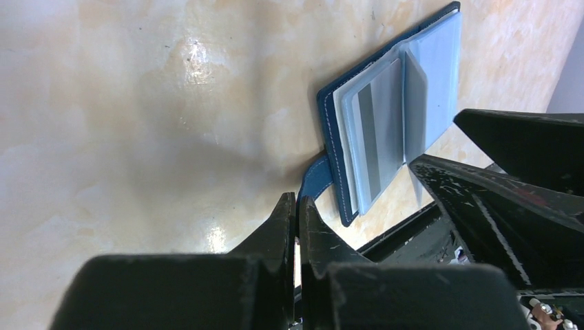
### Does point (472, 227) fall at a range of less than 20 centimeters from the camera?
Yes

### Does point (399, 24) fall at a range of less than 10 centimeters from the camera?
No

### Does point (548, 287) fall at a range of less than 20 centimeters from the camera?
Yes

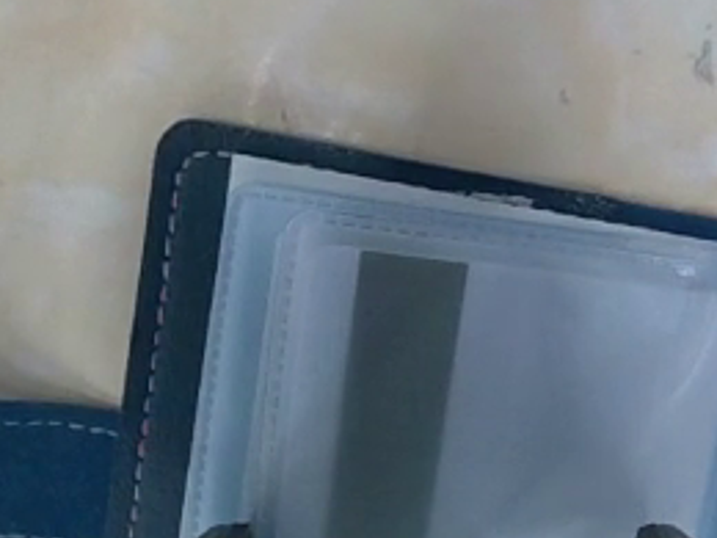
### Does point (158, 26) fall at a range of less than 20 centimeters from the camera?
Yes

### Does point (381, 37) fall at a range of less than 9 centimeters from the camera?
No

### Does point (381, 368) fall at a range of less than 7.5 centimeters from the camera?
No

